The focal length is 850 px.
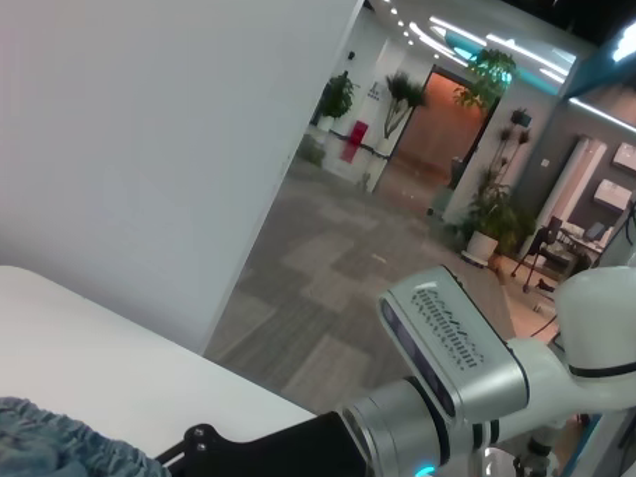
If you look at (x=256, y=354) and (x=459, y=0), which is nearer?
(x=256, y=354)

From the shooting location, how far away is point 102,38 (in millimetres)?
792

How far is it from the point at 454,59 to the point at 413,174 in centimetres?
83.6

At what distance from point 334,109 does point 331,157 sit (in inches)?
13.44

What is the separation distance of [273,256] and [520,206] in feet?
7.69

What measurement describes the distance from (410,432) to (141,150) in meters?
0.43

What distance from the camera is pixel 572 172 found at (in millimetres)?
5528

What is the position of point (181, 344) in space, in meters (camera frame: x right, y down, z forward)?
(-0.131, 0.102, 0.815)

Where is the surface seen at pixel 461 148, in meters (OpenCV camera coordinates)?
(1.012, -0.629, 5.995)

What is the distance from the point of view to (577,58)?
5.61 m

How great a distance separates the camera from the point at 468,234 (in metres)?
5.84

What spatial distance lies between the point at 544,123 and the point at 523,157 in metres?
0.26

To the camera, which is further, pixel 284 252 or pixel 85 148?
pixel 284 252

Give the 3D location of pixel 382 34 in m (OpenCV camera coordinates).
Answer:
(0.451, -1.427, 6.039)

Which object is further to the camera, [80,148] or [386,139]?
[386,139]

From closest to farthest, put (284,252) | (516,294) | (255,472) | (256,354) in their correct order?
(255,472) < (256,354) < (284,252) < (516,294)

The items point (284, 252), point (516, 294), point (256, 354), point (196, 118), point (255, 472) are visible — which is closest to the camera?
point (255, 472)

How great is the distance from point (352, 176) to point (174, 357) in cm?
554.0

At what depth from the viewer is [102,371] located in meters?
0.67

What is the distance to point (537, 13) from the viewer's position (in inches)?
223.55

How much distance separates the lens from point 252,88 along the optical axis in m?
0.77

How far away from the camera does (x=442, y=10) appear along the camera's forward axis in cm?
587.8

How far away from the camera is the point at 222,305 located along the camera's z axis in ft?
2.67
